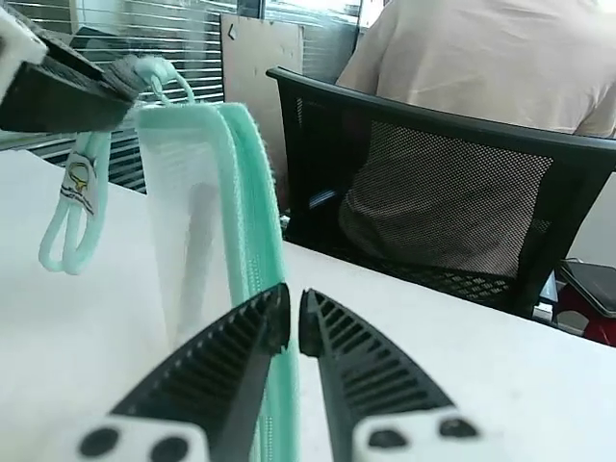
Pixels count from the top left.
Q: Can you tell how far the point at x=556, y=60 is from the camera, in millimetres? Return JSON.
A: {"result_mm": 759}
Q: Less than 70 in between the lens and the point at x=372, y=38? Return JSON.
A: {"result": true}
